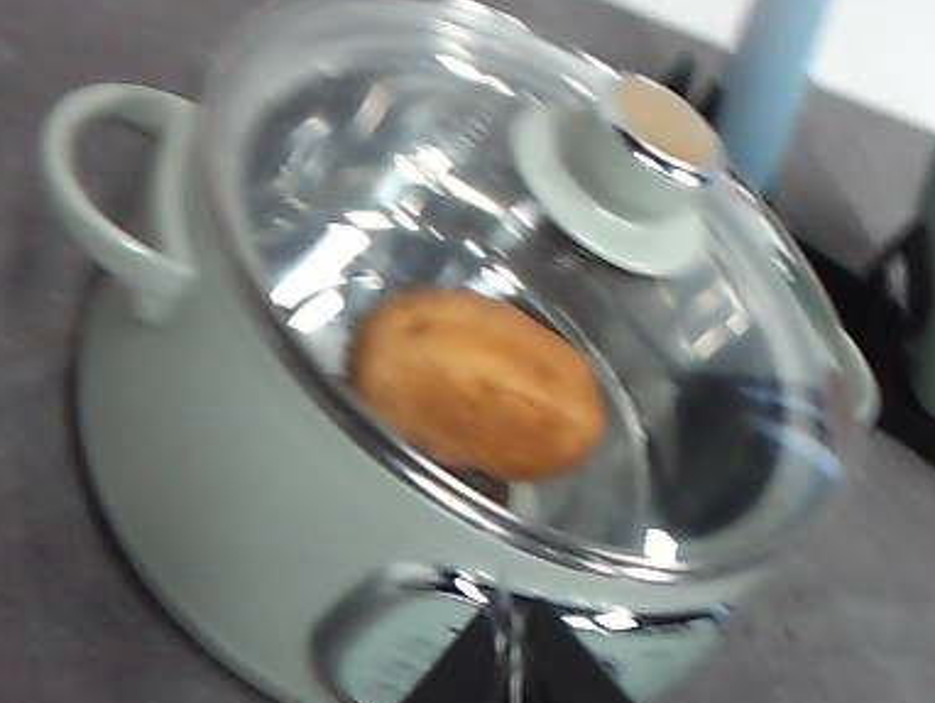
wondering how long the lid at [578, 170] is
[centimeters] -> 23.1
